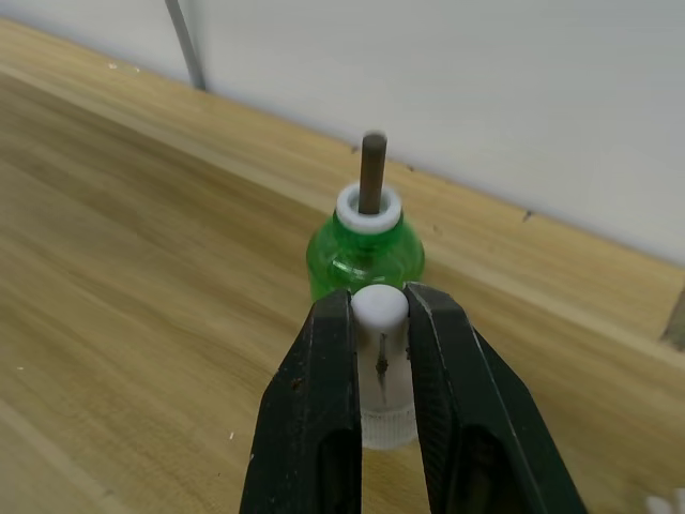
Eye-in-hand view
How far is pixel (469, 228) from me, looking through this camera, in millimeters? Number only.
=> 202
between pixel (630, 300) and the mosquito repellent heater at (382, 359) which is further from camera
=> pixel (630, 300)
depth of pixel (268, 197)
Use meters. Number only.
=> 0.210
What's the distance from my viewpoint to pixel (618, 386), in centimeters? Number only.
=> 15.4
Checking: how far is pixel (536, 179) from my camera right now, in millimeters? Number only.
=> 206
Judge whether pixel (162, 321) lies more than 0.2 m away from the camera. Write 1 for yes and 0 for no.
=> 0
